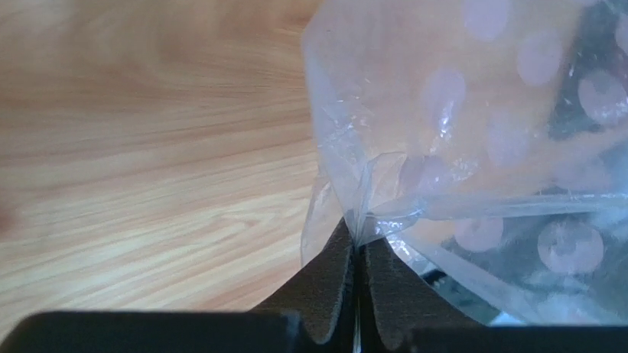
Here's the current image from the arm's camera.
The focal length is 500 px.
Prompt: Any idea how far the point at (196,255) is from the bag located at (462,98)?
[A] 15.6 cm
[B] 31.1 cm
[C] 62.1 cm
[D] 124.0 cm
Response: A

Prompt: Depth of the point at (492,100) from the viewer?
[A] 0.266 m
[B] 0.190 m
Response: A

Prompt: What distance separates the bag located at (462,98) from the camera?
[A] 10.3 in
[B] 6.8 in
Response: A

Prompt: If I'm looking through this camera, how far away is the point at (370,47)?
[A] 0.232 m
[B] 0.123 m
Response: A

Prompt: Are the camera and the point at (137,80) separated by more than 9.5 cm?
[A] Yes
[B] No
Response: A

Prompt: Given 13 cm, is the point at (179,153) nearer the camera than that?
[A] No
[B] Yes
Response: A

